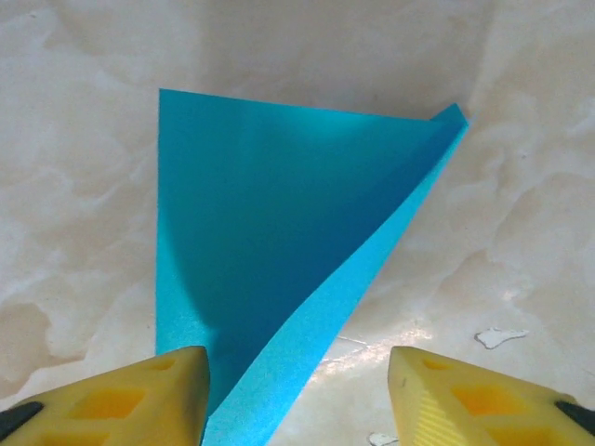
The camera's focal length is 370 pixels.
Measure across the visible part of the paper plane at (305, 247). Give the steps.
Actual span ≈ 9.2 cm
Endpoints: (298, 395), (313, 108)
Apparent span = √((313 − 298)² + (395 − 108)²) = 287 px
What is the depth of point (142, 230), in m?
0.113
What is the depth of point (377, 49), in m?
0.105
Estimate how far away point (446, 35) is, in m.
0.105
